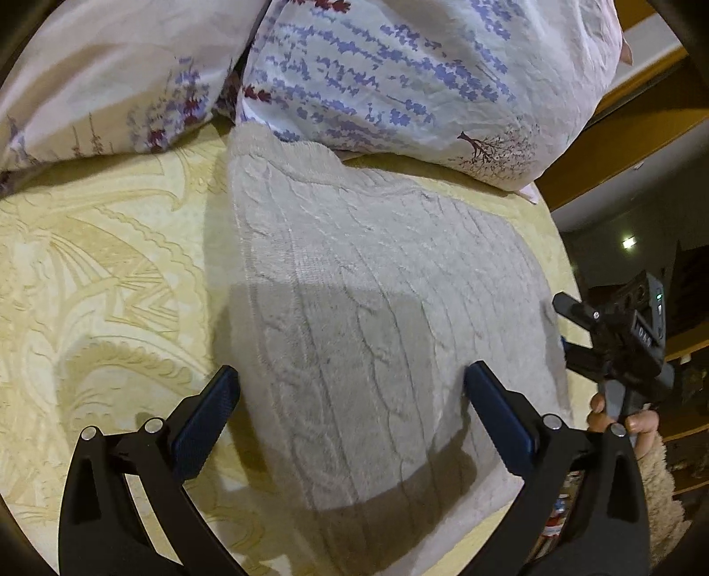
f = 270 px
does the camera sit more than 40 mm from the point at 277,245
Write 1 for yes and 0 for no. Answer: 1
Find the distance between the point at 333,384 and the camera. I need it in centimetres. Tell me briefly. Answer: The range from the camera to the point at 333,384 is 8.7 cm.
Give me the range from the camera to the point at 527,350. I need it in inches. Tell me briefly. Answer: The z-distance from the camera to the point at 527,350 is 6.0 in.
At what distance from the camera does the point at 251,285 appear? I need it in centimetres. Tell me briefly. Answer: The z-distance from the camera to the point at 251,285 is 8.9 cm.
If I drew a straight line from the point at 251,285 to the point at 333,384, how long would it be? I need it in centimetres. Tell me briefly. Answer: From the point at 251,285 to the point at 333,384 it is 4.3 cm.
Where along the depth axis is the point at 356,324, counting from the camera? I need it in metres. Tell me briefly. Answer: The z-distance from the camera to the point at 356,324 is 0.100 m.
